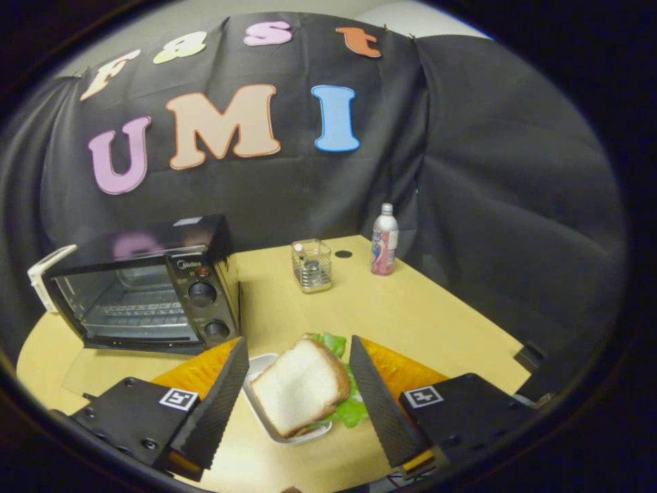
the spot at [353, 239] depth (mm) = 852
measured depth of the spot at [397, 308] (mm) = 433
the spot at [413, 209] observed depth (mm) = 954
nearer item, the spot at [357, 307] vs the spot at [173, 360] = spot at [173, 360]
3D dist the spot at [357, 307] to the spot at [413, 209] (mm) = 693
